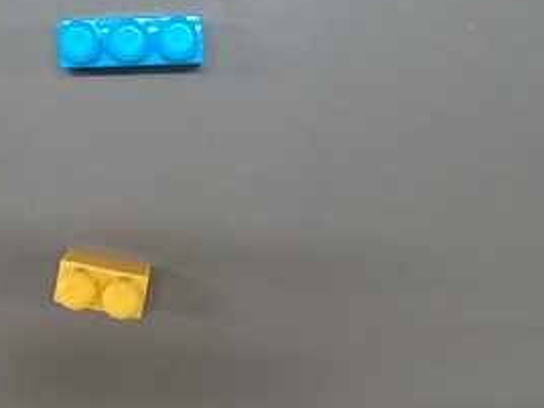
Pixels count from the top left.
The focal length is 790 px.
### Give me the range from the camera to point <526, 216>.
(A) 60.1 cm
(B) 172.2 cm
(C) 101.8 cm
(A) 60.1 cm

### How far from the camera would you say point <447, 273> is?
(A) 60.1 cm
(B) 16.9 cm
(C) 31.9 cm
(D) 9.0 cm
(A) 60.1 cm

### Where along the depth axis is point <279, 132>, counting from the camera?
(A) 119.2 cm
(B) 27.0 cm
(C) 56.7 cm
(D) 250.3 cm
(C) 56.7 cm

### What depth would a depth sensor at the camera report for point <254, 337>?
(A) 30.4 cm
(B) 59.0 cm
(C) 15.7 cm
(B) 59.0 cm

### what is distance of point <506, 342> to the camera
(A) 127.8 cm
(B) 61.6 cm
(B) 61.6 cm

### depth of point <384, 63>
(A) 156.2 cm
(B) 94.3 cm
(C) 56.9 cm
(C) 56.9 cm

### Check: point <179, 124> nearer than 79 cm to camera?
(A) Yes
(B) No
(A) Yes

